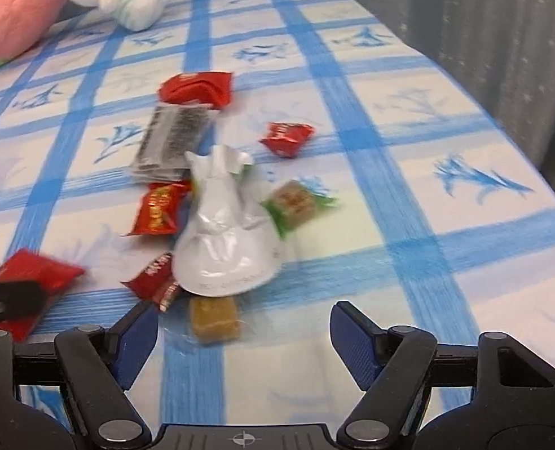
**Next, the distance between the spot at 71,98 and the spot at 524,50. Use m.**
approx. 1.004 meters

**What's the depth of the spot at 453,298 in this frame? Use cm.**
approx. 18.8 centimeters

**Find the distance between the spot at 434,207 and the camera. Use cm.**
approx. 23.1 centimeters

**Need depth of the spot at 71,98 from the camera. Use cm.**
approx. 37.0 centimeters

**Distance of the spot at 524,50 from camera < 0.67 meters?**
nope

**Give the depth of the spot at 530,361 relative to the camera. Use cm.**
approx. 7.4 centimeters

